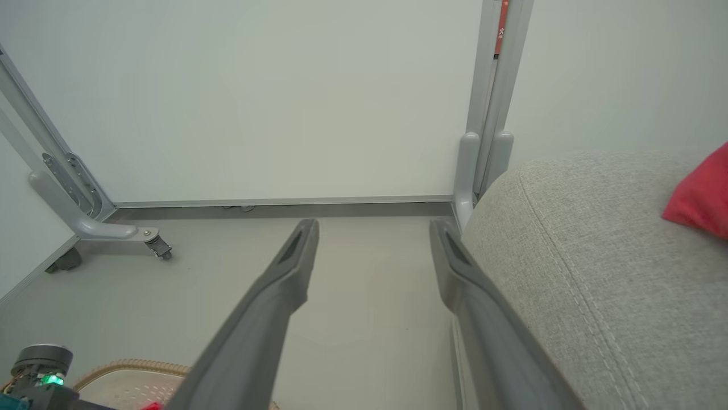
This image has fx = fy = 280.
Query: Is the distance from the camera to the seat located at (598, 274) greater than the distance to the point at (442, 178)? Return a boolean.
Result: false
